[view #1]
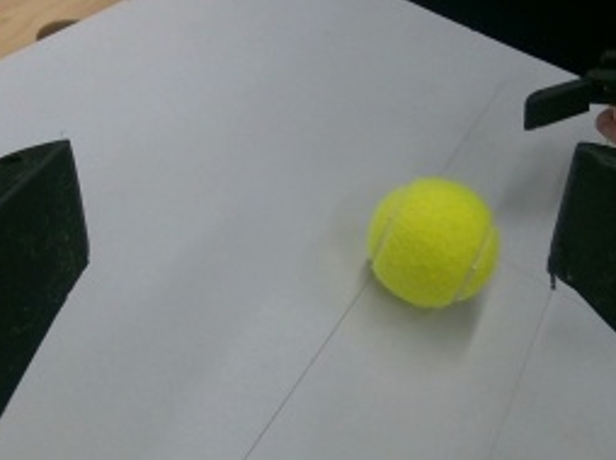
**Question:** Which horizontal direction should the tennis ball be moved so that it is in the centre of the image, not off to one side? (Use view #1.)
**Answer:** Left.

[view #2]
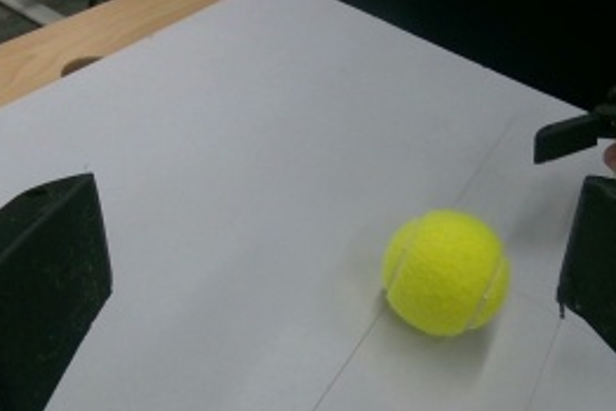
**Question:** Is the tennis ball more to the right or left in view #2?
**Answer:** Right.

